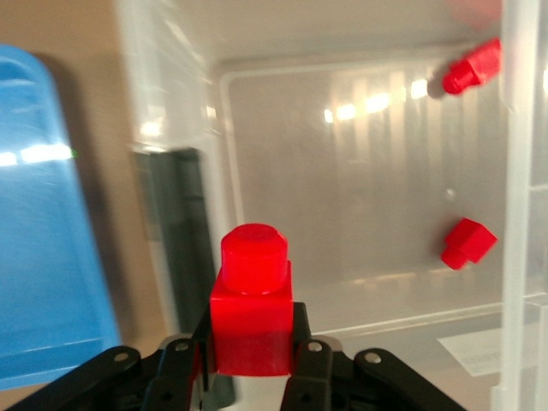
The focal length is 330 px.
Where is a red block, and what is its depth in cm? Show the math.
Location: (251, 312)
Edges: (251, 223), (251, 376)
Apparent size = 376 - 223 = 153 px
Physical size ≈ 6.1 cm
Depth = focal length × physical size / apparent size = 330 × 6.1 / 153 = 13.2 cm
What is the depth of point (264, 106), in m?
0.342
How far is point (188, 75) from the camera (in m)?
0.273
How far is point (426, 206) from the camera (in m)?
0.387
